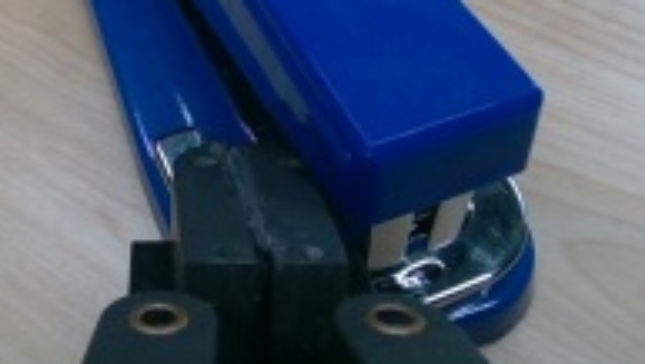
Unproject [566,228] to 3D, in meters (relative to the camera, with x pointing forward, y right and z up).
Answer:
(0.142, 0.043, -0.008)

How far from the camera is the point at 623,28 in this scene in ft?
0.564

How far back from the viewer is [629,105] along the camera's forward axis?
0.160 metres

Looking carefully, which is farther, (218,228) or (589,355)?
(589,355)

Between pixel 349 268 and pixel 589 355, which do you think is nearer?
pixel 349 268

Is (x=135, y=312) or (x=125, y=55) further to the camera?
(x=125, y=55)

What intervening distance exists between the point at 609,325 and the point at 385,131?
75mm

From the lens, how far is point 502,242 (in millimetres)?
125

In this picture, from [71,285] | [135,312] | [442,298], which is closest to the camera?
[135,312]

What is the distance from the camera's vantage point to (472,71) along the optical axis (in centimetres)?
8.0

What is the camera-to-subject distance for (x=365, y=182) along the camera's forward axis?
77 millimetres

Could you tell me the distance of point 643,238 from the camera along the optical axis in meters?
0.142

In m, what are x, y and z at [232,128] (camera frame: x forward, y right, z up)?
(0.117, -0.015, 0.009)

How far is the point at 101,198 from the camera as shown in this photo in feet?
0.453

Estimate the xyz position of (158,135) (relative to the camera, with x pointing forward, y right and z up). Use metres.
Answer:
(0.118, -0.027, 0.008)

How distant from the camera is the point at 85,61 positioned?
0.158 m

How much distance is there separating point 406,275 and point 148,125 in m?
0.050

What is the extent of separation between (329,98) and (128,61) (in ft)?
0.238

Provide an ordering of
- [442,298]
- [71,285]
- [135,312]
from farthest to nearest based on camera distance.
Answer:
[71,285] > [442,298] > [135,312]

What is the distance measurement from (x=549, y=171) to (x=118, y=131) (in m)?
0.085

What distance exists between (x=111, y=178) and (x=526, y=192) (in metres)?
0.079

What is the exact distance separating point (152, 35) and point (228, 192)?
64 mm

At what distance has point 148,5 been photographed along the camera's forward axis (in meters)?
0.150
